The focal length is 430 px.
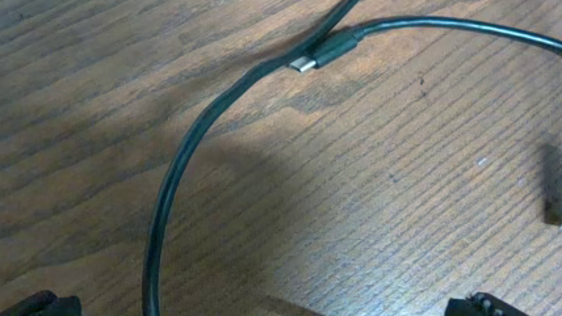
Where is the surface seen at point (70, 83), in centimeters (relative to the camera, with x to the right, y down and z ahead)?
(-8.2, -2.9, 16.2)

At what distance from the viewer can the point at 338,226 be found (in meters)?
0.164

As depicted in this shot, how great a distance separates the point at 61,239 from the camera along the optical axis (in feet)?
0.489

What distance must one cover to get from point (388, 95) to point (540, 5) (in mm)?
89

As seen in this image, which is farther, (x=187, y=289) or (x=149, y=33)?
(x=149, y=33)

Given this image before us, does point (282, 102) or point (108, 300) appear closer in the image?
point (108, 300)

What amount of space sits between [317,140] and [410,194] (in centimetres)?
4.3

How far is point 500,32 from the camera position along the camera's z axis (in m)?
0.191

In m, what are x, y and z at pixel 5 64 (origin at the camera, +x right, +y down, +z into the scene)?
(-0.106, -0.036, 0.161)

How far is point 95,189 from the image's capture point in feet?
0.507

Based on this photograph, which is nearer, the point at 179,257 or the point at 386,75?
the point at 179,257

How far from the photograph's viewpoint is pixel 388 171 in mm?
171

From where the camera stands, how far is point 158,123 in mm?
163

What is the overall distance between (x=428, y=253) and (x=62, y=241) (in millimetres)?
137

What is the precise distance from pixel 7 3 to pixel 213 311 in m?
0.146

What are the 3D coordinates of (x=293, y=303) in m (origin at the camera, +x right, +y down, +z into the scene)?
(0.005, 0.053, 0.155)

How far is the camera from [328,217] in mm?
164

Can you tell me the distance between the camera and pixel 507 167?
0.586 feet

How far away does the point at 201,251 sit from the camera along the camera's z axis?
6.09 inches

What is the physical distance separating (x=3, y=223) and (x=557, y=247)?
21.2 centimetres

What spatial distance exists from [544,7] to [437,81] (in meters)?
0.068
